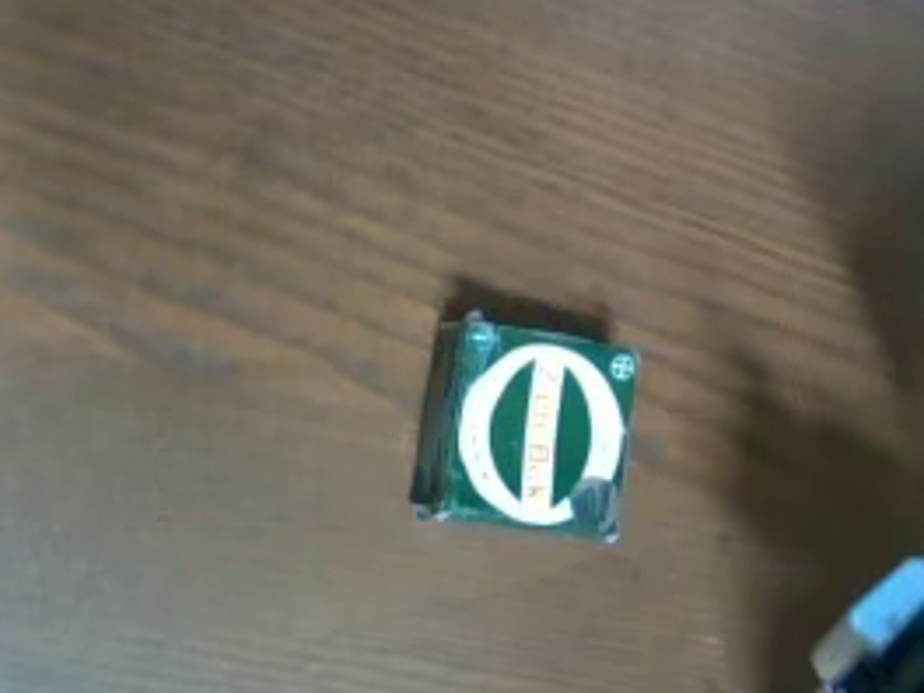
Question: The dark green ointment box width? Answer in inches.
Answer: 2.6 inches

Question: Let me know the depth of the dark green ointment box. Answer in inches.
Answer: 14.2 inches

